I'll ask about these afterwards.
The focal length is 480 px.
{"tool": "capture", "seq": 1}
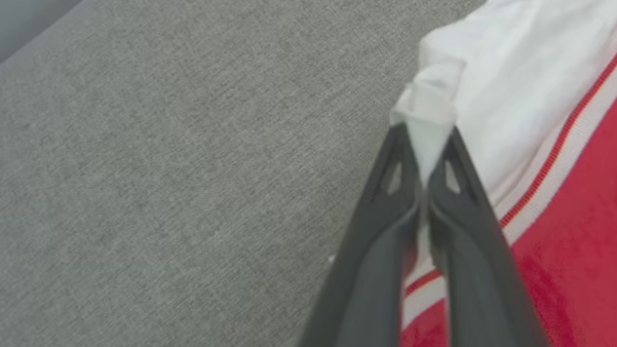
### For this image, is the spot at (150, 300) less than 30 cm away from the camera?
Yes

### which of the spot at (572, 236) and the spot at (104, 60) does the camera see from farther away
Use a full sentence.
Depth comparison of the spot at (572, 236) and the spot at (104, 60): the farther is the spot at (104, 60).

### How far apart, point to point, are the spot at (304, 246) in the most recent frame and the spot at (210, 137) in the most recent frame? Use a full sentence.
As the crow flies, the spot at (304, 246) in the most recent frame to the spot at (210, 137) in the most recent frame is 6 cm.

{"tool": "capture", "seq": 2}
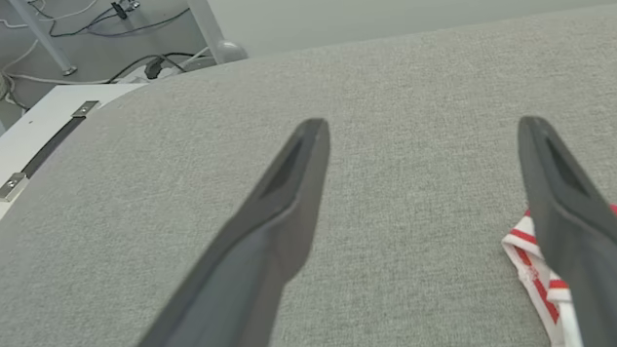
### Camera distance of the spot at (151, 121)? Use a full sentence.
The range from the camera to the spot at (151, 121) is 42 cm.

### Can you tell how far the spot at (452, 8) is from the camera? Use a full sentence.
In this image, the depth of the spot at (452, 8) is roughly 60 cm.

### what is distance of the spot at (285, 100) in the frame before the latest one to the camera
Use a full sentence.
Looking through the camera, the spot at (285, 100) in the frame before the latest one is about 20 cm away.

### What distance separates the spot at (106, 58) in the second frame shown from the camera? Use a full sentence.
Looking through the camera, the spot at (106, 58) in the second frame shown is about 139 cm away.

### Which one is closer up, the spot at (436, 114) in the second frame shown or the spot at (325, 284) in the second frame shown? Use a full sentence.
Of the spot at (436, 114) in the second frame shown and the spot at (325, 284) in the second frame shown, the shallower in depth is the spot at (325, 284) in the second frame shown.

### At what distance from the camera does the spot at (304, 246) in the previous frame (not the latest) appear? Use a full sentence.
The range from the camera to the spot at (304, 246) in the previous frame (not the latest) is 19 cm.

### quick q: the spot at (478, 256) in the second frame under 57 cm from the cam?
Yes

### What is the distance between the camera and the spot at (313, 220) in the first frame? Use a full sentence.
The spot at (313, 220) in the first frame appears at a camera distance of 19 cm.

